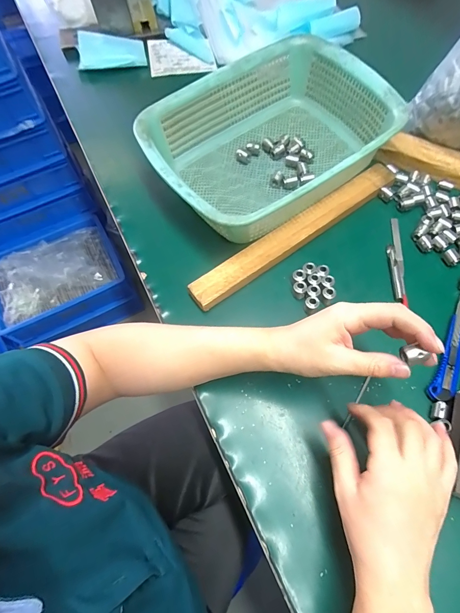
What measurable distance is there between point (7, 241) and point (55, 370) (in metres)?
1.034

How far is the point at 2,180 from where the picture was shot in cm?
101.7

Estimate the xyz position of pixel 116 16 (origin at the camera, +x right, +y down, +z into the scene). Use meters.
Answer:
(-0.182, -0.473, 0.631)

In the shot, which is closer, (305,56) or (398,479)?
(398,479)

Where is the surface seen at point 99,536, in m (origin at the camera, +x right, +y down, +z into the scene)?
(-0.094, 0.169, 0.226)

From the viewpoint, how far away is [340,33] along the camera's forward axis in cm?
63.1

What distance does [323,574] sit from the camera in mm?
258

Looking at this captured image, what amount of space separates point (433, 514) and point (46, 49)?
0.873 meters

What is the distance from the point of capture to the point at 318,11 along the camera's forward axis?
0.608 metres

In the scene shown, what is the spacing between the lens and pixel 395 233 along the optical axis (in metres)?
0.428

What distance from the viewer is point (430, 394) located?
322 millimetres

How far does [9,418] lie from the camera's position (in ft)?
0.807

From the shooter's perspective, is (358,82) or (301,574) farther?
(358,82)

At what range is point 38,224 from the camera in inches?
45.24

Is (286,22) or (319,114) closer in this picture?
(319,114)

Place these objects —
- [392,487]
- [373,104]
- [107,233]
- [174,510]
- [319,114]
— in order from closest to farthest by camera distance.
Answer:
[392,487], [174,510], [373,104], [319,114], [107,233]

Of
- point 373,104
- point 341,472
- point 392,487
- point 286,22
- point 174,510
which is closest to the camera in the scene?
point 392,487

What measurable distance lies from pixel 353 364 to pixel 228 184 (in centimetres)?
32.5

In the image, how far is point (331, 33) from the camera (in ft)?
2.065

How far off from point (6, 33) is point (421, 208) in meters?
1.499

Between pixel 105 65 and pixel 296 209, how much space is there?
0.429 metres

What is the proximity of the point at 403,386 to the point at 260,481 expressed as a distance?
0.605ft

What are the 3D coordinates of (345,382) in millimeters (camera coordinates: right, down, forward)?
(129, 87, 343)
